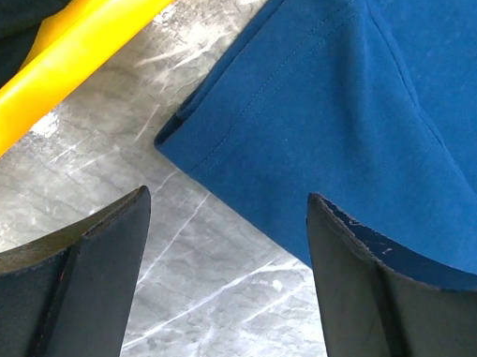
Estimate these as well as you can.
Q: From the jaws, how far left or right is the blue cloth at column 380, row 90? Say it as you would aloud.
A: Right by eight centimetres.
Q: Estimate how far from the lens the blue cloth at column 380, row 90 is. Say it as you would aloud.
A: Twenty centimetres.
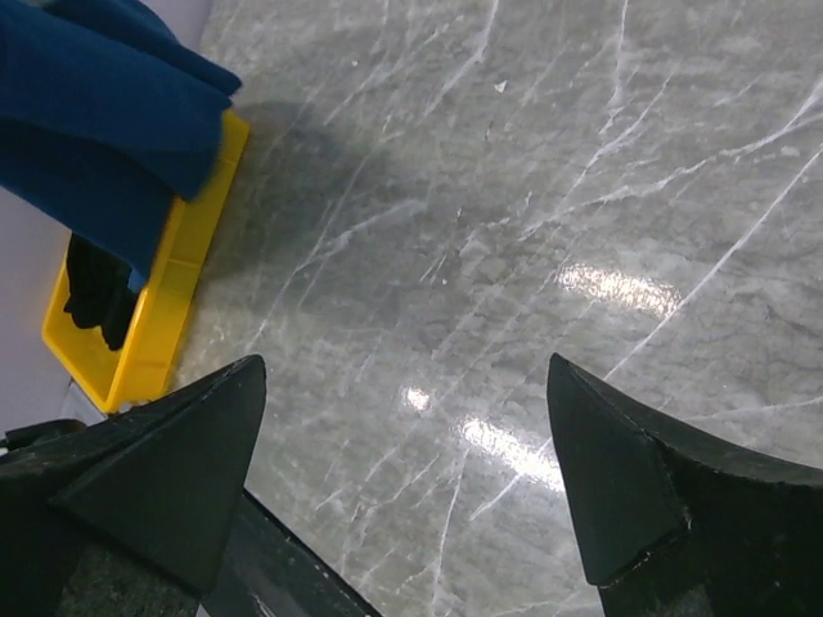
Q: From the jaws, how far left or right is the blue cloth at column 112, row 108? Say it as you would aloud.
A: Left by twenty-two centimetres.
Q: Estimate how far from the lens the blue cloth at column 112, row 108 is. Say it as you would aloud.
A: Thirty-seven centimetres.
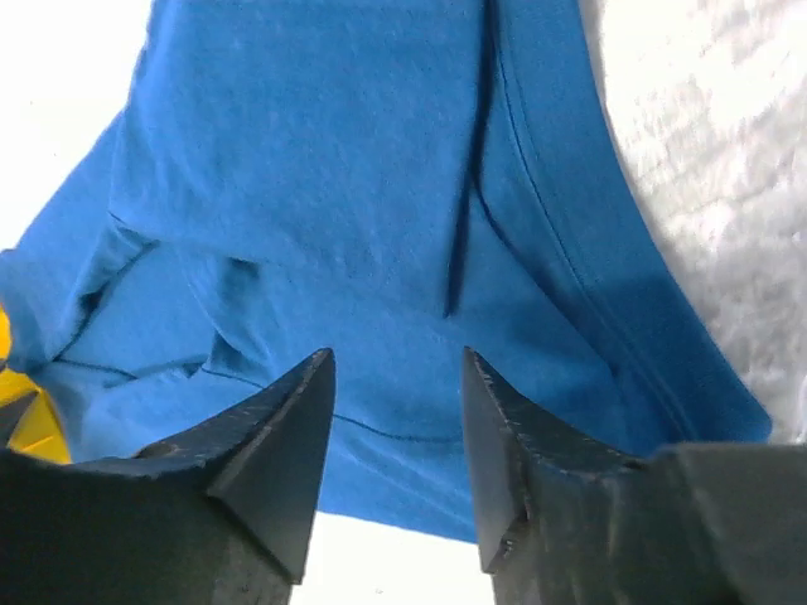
Q: Estimate how far from the lens the blue cloth at column 382, row 182 is. Say it as you would aloud.
A: Seventeen centimetres.
